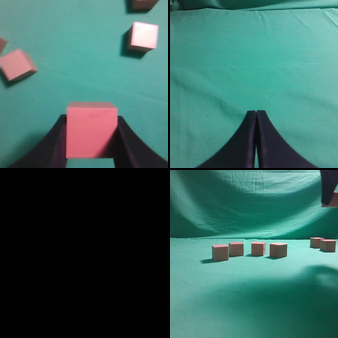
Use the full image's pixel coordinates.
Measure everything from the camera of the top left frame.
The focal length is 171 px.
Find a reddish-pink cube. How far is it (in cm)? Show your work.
Position in the image: (91, 129)
Edges: (66, 130), (115, 130)
Apparent span = 115 − 66 = 49 px
Real span ≈ 2.9 cm
Depth = focal length × real span / apparent span = 171 × 2.9 / 49 = 10.1 cm
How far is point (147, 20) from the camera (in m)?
0.247
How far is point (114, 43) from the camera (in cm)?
24.3
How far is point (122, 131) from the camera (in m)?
0.095
